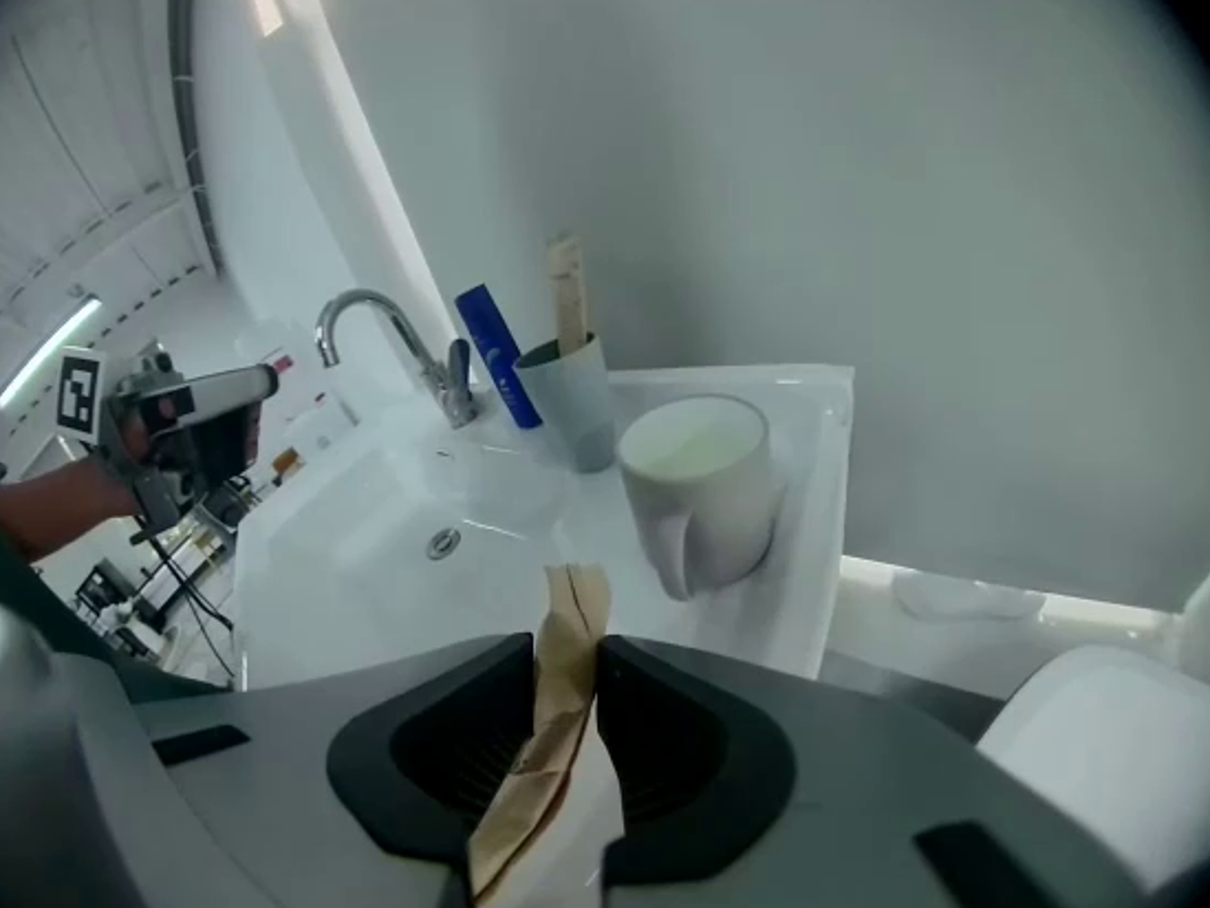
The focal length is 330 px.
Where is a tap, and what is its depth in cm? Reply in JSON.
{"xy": [448, 382], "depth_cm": 47.5}
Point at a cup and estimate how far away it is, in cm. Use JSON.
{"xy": [569, 393], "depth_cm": 27.6}
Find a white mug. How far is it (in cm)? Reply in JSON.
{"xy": [697, 463], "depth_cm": 14.7}
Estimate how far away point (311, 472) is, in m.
0.679
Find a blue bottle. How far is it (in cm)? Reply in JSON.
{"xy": [488, 327], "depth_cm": 35.5}
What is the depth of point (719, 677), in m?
0.069
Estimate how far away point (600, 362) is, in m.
0.278
